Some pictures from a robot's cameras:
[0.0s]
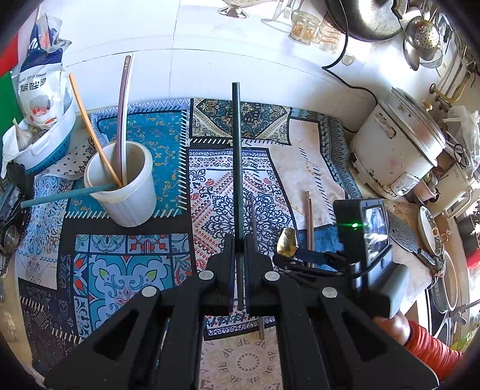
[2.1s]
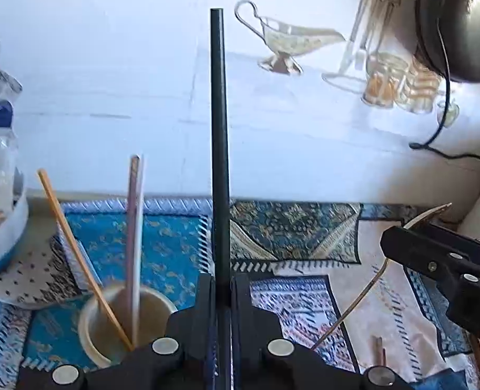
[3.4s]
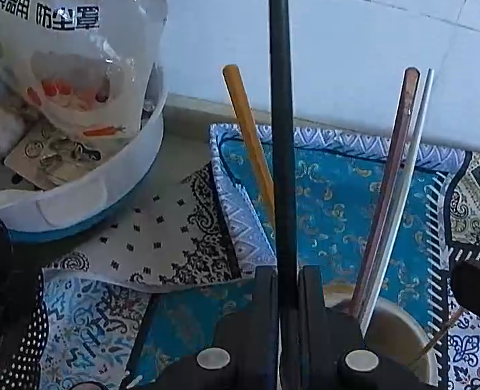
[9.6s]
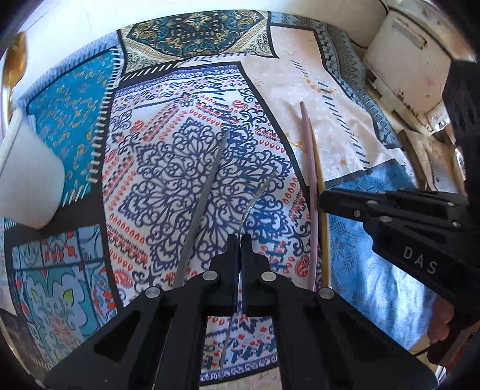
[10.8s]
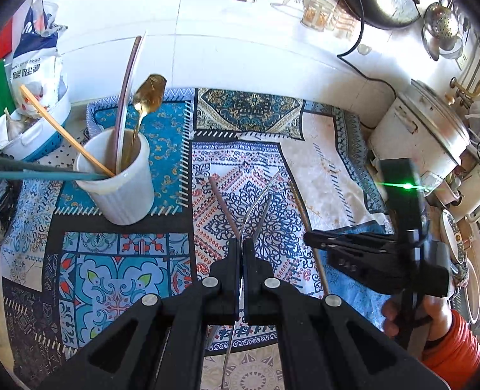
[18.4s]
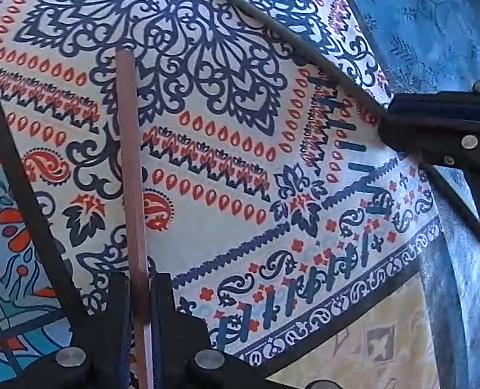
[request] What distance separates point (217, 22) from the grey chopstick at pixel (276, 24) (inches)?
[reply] About 1.0 in.
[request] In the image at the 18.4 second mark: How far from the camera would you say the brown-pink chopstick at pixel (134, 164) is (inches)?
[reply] The camera is 4.9 in from the brown-pink chopstick at pixel (134, 164).
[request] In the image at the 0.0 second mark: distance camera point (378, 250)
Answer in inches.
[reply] 5.0 in.
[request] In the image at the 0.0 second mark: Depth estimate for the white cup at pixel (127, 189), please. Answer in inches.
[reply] The white cup at pixel (127, 189) sits about 6.7 in away.
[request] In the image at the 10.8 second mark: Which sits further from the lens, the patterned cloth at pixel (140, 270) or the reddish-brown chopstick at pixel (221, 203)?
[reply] The reddish-brown chopstick.
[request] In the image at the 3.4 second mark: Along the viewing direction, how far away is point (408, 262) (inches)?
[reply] The camera is 12.9 in from point (408, 262).
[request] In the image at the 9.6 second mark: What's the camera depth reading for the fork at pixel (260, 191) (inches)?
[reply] I'd estimate 5.7 in.
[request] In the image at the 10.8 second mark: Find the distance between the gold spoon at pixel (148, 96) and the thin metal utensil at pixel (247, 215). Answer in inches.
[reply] It's about 7.9 in.
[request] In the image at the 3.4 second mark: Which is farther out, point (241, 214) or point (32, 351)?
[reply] That would be point (241, 214).
